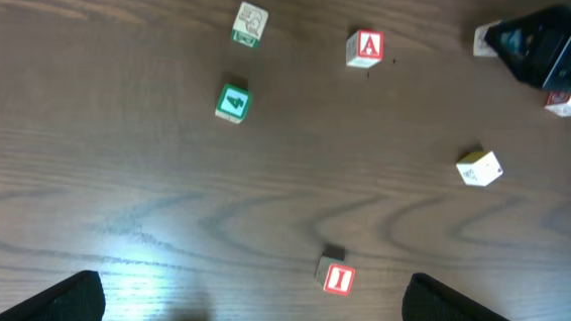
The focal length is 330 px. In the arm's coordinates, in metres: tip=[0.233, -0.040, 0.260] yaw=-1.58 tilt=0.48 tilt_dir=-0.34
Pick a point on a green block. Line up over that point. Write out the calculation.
Green block: pixel (242, 37)
Going straight down, the gripper lands at: (208, 203)
Offset right in the image ≈ 0.033 m
Offset up in the image ≈ 0.177 m
Image right, in the arm's axes = (cos(yaw), sin(yaw)) = (cos(-1.58), sin(-1.58)) = (-0.009, -1.000)
Image up, in the arm's axes = (-sin(yaw), cos(yaw)) = (1.000, -0.009)
Move = offset right × image right + offset up × image up = 0.033 × (-0.009, -1.000) + 0.177 × (1.000, -0.009) = (0.177, -0.035) m
Goal = tip + move = (0.233, -0.040) + (0.177, -0.035) = (0.410, -0.075) m
Distance to move = √(0.177² + (-0.035)²) = 0.180 m
Lined up before moving (within 0.02 m)? 0.180 ≥ 0.02, so no
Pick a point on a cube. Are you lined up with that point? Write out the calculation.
Cube: pixel (251, 19)
Going straight down, the gripper lands at: (208, 203)
Offset right in the image ≈ 0.040 m
Offset up in the image ≈ 0.190 m
Image right, in the arm's axes = (cos(yaw), sin(yaw)) = (cos(-1.58), sin(-1.58)) = (-0.009, -1.000)
Image up, in the arm's axes = (-sin(yaw), cos(yaw)) = (1.000, -0.009)
Move = offset right × image right + offset up × image up = 0.040 × (-0.009, -1.000) + 0.190 × (1.000, -0.009) = (0.190, -0.042) m
Goal = tip + move = (0.233, -0.040) + (0.190, -0.042) = (0.423, -0.082) m
Distance to move = √(0.190² + (-0.042)²) = 0.195 m
Lined up (within 0.02 m)? 0.195 ≥ 0.02, so no
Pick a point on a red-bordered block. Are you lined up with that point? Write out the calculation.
Red-bordered block: pixel (341, 275)
Going straight down, the gripper lands at: (208, 203)
Offset right in the image ≈ 0.143 m
Offset up in the image ≈ -0.077 m
Image right, in the arm's axes = (cos(yaw), sin(yaw)) = (cos(-1.58), sin(-1.58)) = (-0.009, -1.000)
Image up, in the arm's axes = (-sin(yaw), cos(yaw)) = (1.000, -0.009)
Move = offset right × image right + offset up × image up = 0.143 × (-0.009, -1.000) + (-0.077) × (1.000, -0.009) = (-0.078, -0.142) m
Goal = tip + move = (0.233, -0.040) + (-0.078, -0.142) = (0.155, -0.182) m
Distance to move = √((-0.078)² + (-0.142)²) = 0.162 m
Lined up (within 0.02 m)? 0.162 ≥ 0.02, so no
